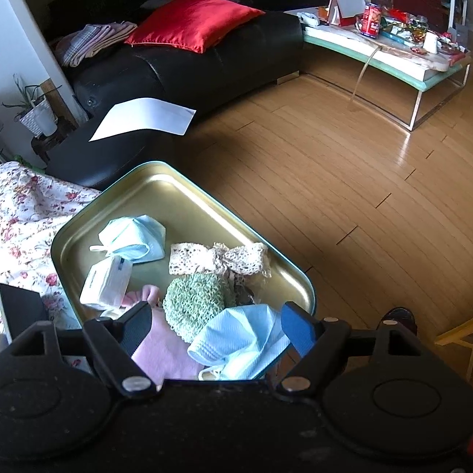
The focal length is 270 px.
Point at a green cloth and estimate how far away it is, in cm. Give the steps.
Pixel: (195, 298)
Edge pixels: (168, 323), (222, 277)
Size in the image = √((222 − 168)² + (323 − 277)²) = 71 px
Real size ≈ 5.6 cm
Distance = focal length × real size / size in the image = 270 × 5.6 / 71 = 21.3 cm
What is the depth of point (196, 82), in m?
0.812
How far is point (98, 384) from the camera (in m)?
0.057
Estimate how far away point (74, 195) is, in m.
0.471
